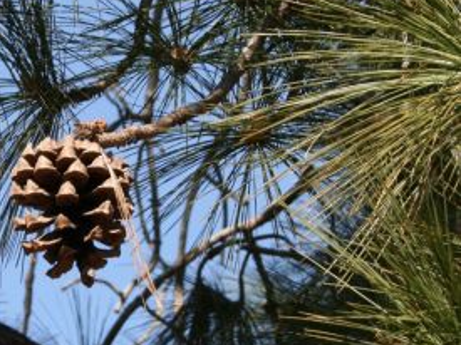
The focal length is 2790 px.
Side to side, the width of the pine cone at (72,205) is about fourteen centimetres.
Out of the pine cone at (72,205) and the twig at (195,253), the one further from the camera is the twig.
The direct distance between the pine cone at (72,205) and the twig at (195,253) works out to seventy-three centimetres.
